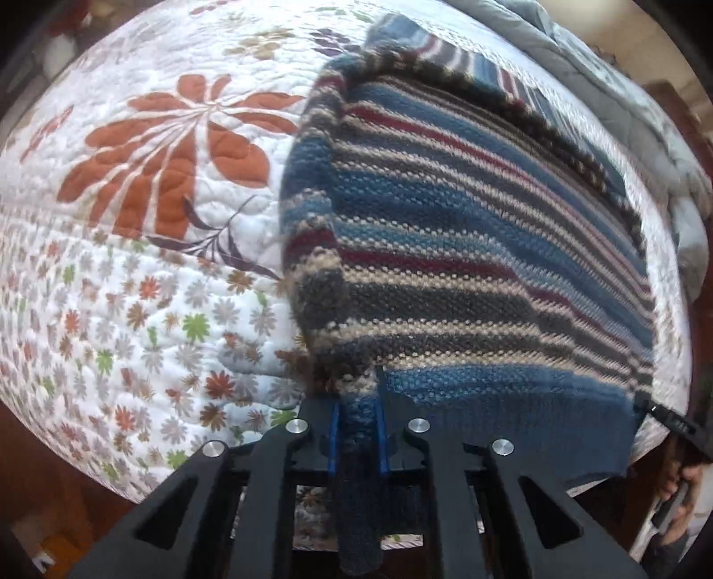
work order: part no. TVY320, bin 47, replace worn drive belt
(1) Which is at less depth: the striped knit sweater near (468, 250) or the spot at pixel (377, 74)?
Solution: the striped knit sweater near (468, 250)
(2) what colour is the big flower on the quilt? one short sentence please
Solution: the big flower is a rusty orange.
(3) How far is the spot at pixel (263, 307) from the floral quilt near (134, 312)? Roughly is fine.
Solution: 7 cm
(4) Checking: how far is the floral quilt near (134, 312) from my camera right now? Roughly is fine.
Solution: 11 cm
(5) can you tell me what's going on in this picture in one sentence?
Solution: a black gripper is holding the edge of a striped knit garment that's spread out on a floral quilt, with another gripper and part of a hand over on the right.
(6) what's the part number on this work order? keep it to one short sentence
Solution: the part number is TVY320.
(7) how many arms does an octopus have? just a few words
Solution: it has eight arms
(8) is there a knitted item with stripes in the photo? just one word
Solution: yes
